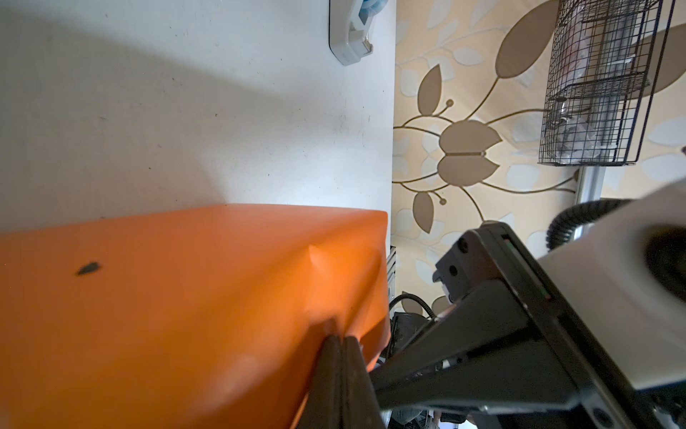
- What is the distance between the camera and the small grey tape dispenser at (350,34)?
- The depth is 11.7 inches.
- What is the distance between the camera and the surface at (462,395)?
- The depth is 3.7 inches.
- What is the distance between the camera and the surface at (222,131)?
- The depth is 7.1 inches.
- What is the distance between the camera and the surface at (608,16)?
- The depth is 15.4 inches.
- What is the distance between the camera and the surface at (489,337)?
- The depth is 4.1 inches.
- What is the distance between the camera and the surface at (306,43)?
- The depth is 10.5 inches.
